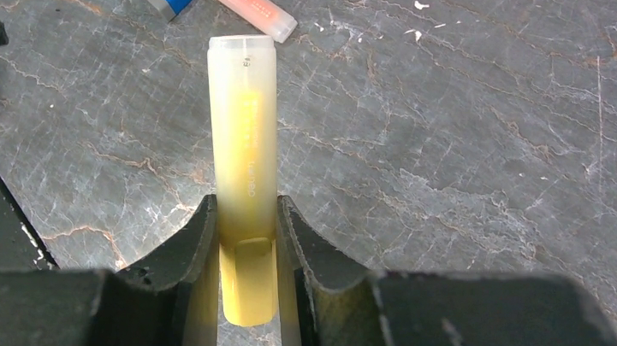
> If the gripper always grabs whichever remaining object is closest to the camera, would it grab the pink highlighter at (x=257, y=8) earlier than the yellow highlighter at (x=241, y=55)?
No
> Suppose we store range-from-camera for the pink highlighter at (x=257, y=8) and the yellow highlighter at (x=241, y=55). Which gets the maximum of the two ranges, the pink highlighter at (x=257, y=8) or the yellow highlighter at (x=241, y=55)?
The pink highlighter
